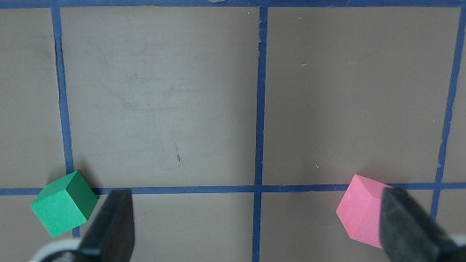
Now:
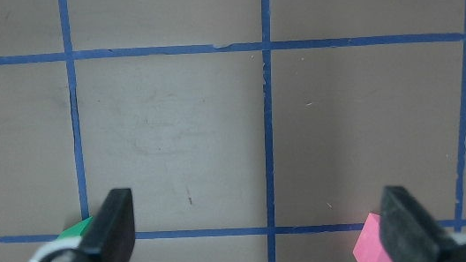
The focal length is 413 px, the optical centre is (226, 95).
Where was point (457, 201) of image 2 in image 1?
[439, 165]
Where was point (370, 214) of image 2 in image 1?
[355, 176]
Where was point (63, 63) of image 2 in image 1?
[48, 10]
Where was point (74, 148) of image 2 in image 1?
[59, 101]
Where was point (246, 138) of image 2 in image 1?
[238, 96]
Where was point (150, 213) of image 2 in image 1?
[137, 170]
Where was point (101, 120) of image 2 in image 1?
[88, 72]
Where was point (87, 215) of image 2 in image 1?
[72, 169]
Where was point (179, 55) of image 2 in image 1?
[173, 7]
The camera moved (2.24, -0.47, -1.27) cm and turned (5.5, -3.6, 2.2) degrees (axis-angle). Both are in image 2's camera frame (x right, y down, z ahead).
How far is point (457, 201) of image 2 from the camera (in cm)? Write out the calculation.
Match in image 1: (439, 165)
Lens distortion: small
With the camera's turn undone = (439, 165) rotated by (-5.5, 3.6, -2.2) degrees = (481, 201)
Parallax in x = 481 - 457 = 24 px
Pixels from centre = 481 - 226 = 255 px
Depth = (focal length × move right - pixels from centre × move ahead) / parallax = (413 × 2.24 - 255 × (-1.27)) / 24 = (925.12 - (-323.85)) / 24 = 1248.97 / 24 = 52.0 cm
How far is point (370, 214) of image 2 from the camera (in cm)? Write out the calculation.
Match in image 1: (355, 176)
Lens distortion: small
With the camera's turn undone = (355, 176) rotated by (-5.5, 3.6, -2.2) degrees = (392, 215)
Parallax in x = 392 - 370 = 22 px
Pixels from centre = 392 - 226 = 166 px
Depth = (focal length × move right - pixels from centre × move ahead) / parallax = (413 × 2.24 - 166 × (-1.27)) / 22 = (925.12 - (-210.82)) / 22 = 1135.94 / 22 = 51.6 cm
